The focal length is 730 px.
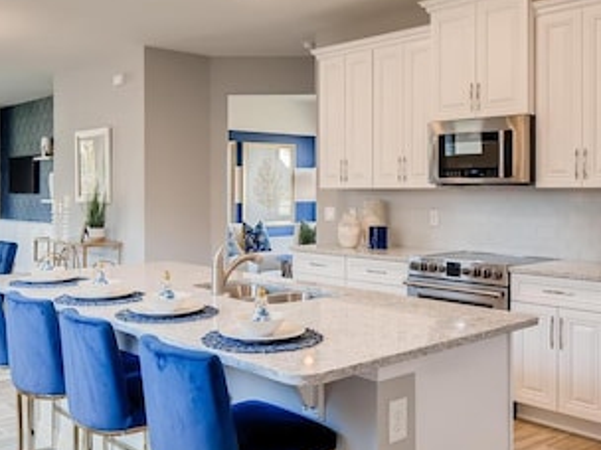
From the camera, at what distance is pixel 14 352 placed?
9.16 feet

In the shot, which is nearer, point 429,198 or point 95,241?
point 429,198

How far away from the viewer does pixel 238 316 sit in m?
2.60

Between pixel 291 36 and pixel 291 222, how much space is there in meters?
5.95

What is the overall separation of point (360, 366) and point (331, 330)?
44cm

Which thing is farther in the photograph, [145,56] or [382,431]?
[145,56]

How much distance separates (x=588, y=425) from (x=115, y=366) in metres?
2.72

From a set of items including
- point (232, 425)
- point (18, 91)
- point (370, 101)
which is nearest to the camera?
point (232, 425)

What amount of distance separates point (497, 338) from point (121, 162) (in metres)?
5.31

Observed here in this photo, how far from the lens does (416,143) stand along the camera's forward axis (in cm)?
494

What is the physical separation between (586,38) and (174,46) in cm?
387

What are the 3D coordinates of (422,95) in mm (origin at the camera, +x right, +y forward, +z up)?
(812, 4875, 857)

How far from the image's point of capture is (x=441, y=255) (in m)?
4.52

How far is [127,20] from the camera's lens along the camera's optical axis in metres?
5.79

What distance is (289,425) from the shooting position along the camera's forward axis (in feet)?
6.92

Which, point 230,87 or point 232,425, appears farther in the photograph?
point 230,87

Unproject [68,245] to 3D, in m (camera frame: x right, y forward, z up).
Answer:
(-2.31, 7.39, -0.21)

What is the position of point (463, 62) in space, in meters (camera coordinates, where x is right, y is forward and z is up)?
(1.00, 4.48, 0.99)

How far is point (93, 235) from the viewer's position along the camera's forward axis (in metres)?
7.16

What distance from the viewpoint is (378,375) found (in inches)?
78.8

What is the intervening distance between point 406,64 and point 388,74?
17cm

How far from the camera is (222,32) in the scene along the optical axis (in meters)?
6.14

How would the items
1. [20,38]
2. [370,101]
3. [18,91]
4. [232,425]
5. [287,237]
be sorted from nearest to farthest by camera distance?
[232,425], [370,101], [20,38], [18,91], [287,237]
